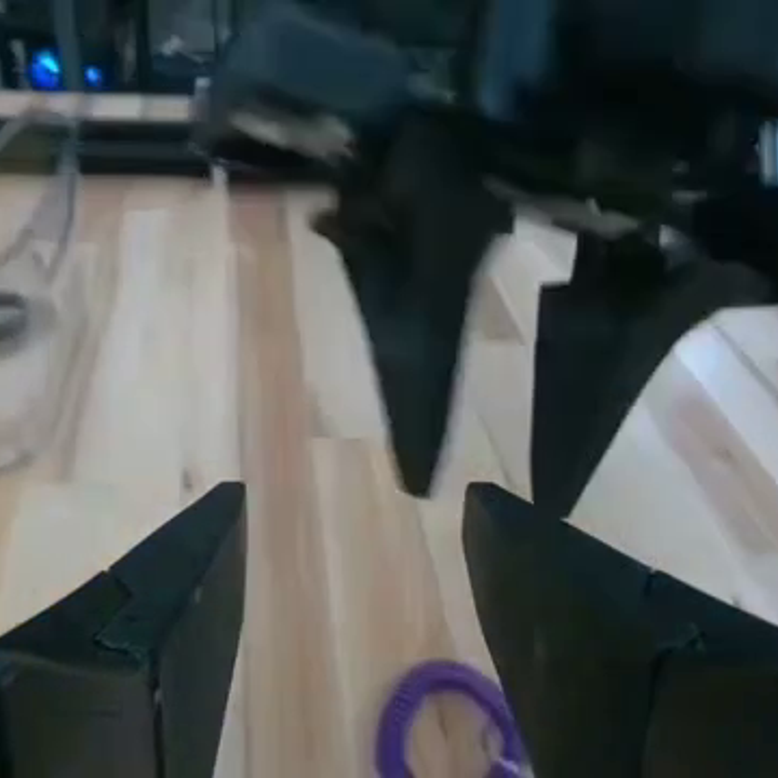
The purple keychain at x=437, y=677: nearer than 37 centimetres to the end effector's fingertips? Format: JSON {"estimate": true}
